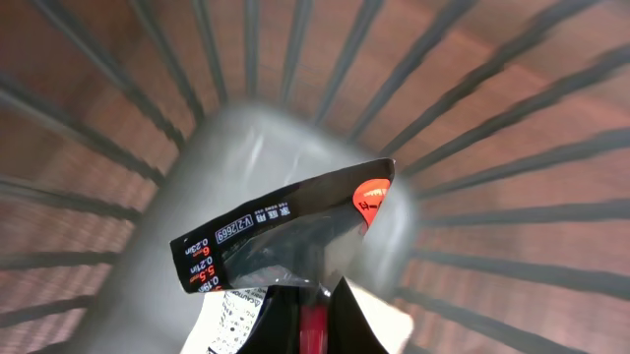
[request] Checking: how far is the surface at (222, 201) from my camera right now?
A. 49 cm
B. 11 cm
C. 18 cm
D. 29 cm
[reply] D
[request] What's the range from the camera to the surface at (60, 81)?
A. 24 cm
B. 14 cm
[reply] B
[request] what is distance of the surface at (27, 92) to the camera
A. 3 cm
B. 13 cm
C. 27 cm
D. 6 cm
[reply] B
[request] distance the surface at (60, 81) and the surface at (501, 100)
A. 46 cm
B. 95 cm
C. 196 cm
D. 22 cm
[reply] D
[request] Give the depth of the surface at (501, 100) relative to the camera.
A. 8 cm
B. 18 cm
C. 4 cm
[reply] B
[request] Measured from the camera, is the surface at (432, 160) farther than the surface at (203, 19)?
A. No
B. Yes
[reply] B
